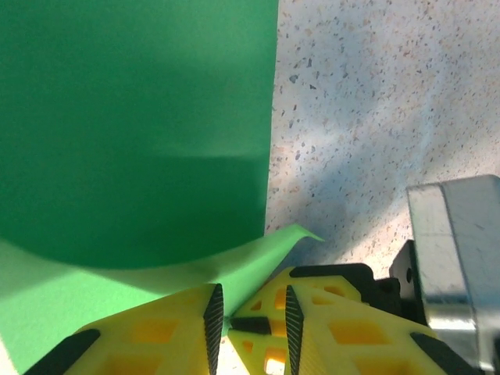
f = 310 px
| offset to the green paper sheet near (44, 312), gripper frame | Left: 7 cm, down: 0 cm and back: 0 cm |
